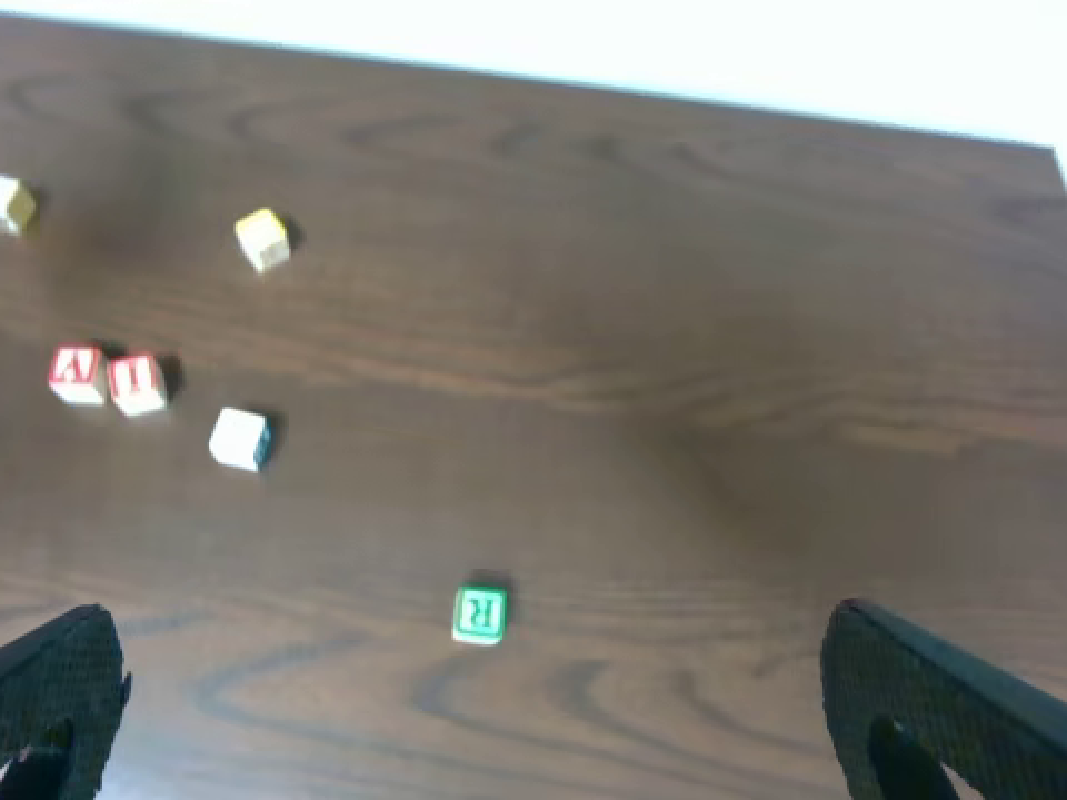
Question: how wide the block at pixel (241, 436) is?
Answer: ~4.0 cm.

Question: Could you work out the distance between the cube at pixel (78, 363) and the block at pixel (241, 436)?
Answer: ~12.9 cm.

